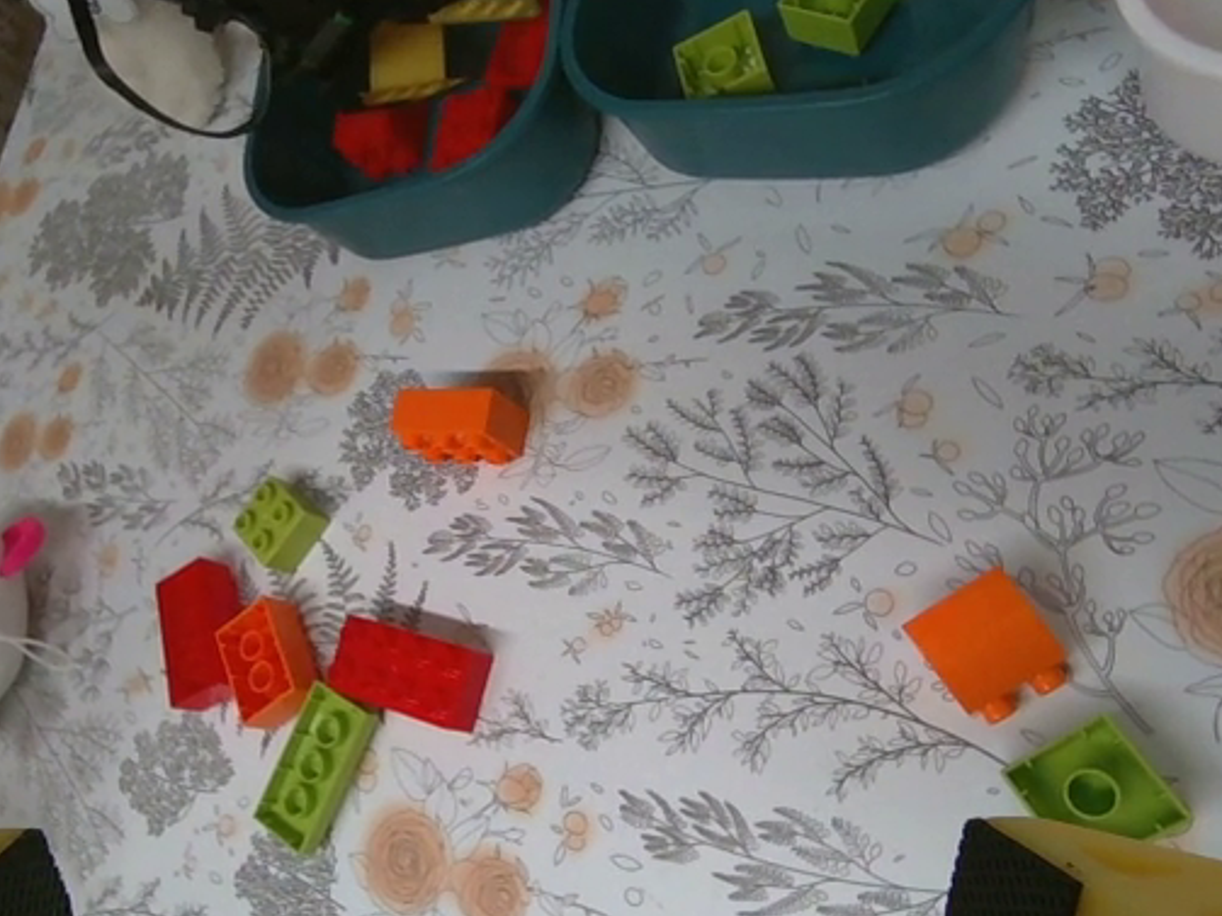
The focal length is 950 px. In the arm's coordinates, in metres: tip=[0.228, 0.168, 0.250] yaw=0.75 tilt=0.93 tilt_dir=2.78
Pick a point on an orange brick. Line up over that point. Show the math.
Orange brick: at (987, 642)
Going straight down, the gripper lands at: (905, 861)
Error right in the image: about 0.035 m
Error up in the image: about 0.057 m
Image right, in the arm's axes = (cos(yaw), sin(yaw)) = (cos(0.75), sin(0.75)) = (0.732, 0.682)
Image up, in the arm's axes = (-sin(yaw), cos(yaw)) = (-0.682, 0.732)
Move = error right * image right + error up * image up = 0.035 * (0.732, 0.682) + 0.057 * (-0.682, 0.732) = (-0.013, 0.066) m
New position = tip + move = (0.228, 0.168) + (-0.013, 0.066) = (0.215, 0.234) m
Length of the move = sqrt((-0.013)^2 + 0.066^2) = 0.067 m
Lined up already (within 0.02 m)? 0.067 >= 0.02, so no
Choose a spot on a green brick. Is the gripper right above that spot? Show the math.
Green brick: at (1094, 781)
Going straight down, the gripper lands at: (905, 861)
Error right in the image: about 0.053 m
Error up in the image: about 0.019 m
Image right, in the arm's axes = (cos(yaw), sin(yaw)) = (cos(0.75), sin(0.75)) = (0.732, 0.682)
Image up, in the arm's axes = (-sin(yaw), cos(yaw)) = (-0.682, 0.732)
Move = error right * image right + error up * image up = 0.053 * (0.732, 0.682) + 0.019 * (-0.682, 0.732) = (0.026, 0.050) m
New position = tip + move = (0.228, 0.168) + (0.026, 0.050) = (0.254, 0.218) m
Length of the move = sqrt(0.026^2 + 0.050^2) = 0.056 m
Lined up (within 0.02 m)? 0.056 >= 0.02, so no
